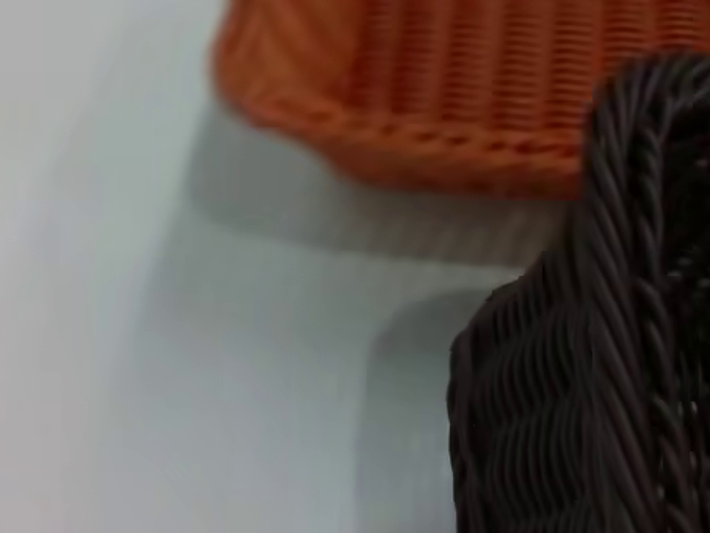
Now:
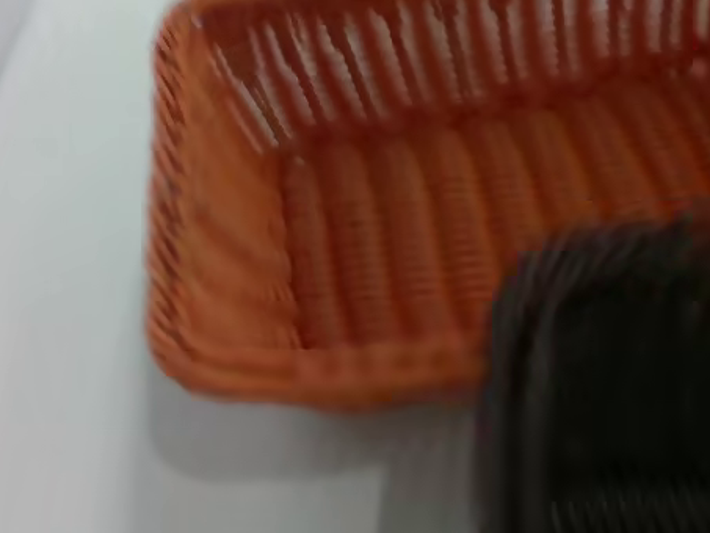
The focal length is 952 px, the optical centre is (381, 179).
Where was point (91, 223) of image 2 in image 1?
out of view
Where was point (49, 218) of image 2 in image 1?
out of view
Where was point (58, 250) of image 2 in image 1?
out of view
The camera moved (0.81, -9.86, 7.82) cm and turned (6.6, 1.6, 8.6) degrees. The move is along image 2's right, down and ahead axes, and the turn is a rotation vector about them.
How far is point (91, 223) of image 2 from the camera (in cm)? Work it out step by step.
Match in image 1: out of view, so can't triangulate
Estimated depth ≈ 58.7 cm
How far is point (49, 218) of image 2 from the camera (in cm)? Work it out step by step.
Match in image 1: out of view, so can't triangulate
Estimated depth ≈ 59.5 cm
